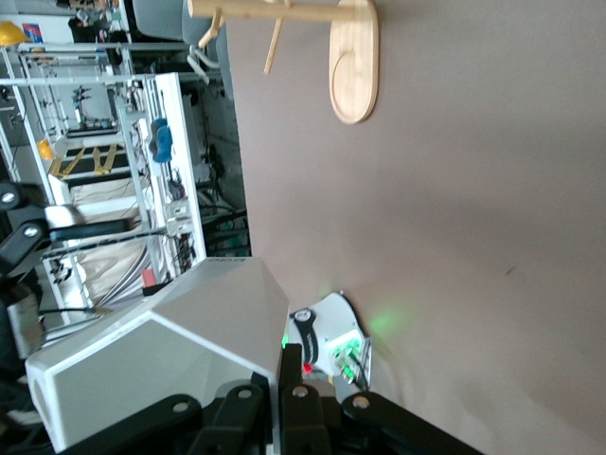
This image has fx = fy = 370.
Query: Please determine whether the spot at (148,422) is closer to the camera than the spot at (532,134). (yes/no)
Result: Yes
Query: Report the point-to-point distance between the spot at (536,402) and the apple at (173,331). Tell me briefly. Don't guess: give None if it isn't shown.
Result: None
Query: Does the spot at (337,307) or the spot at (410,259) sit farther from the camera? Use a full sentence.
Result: Of the two, the spot at (337,307) and the spot at (410,259), the farther is the spot at (337,307).
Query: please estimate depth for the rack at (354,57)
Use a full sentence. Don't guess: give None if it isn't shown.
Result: The estimated depth of the rack at (354,57) from the camera is 67.0 cm.
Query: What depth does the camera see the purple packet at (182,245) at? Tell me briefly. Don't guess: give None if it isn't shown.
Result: None
